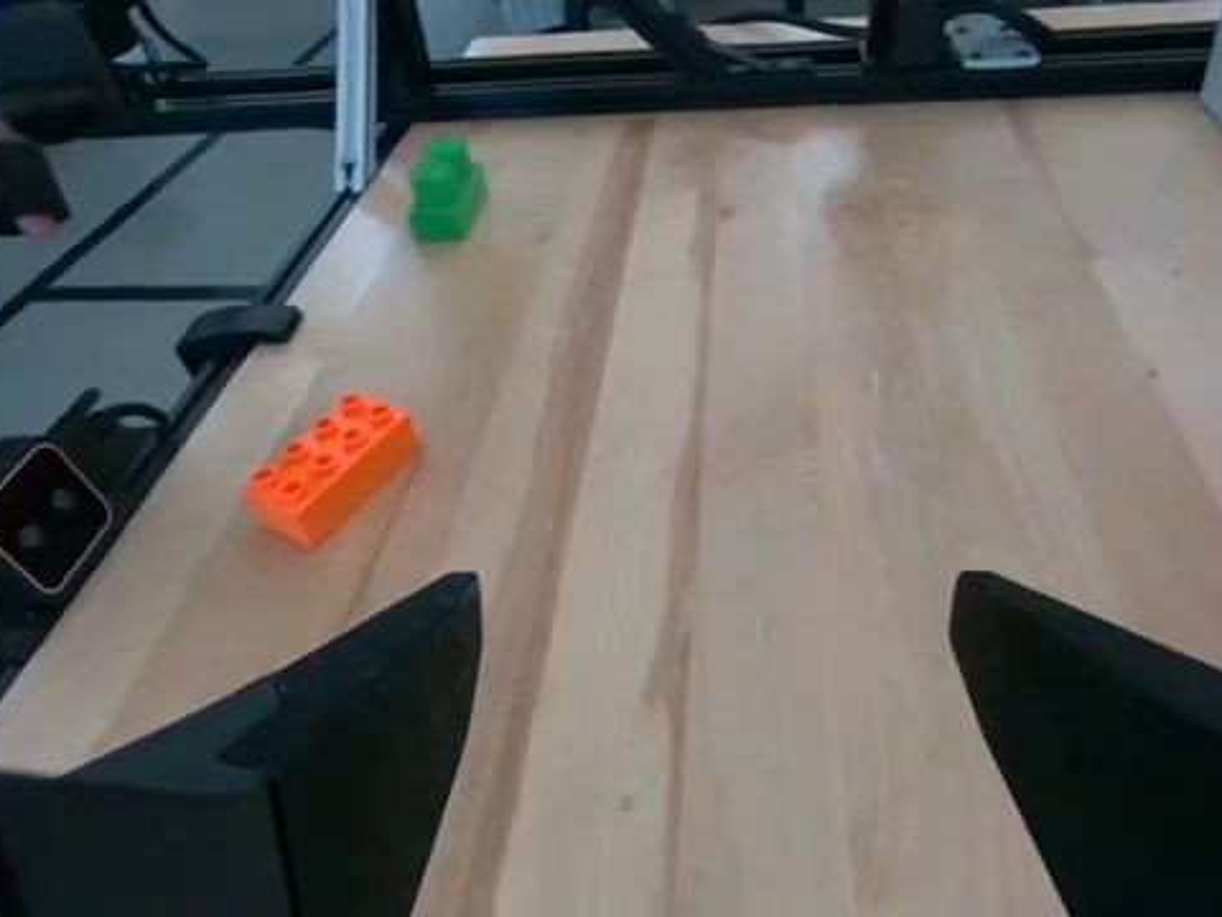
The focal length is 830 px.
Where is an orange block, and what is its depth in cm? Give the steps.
Position in the image: (309, 487)
Opposite edges: (267, 527), (393, 408)
Span in the image = √((393 - 267)² + (527 - 408)²) = 173 px
Actual span ≈ 6.4 cm
Depth = focal length · actual span / span in the image = 830 · 6.4 / 173 = 30.7 cm
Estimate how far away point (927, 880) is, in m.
0.21
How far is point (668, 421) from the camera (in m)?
0.34
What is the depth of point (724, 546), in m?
0.29
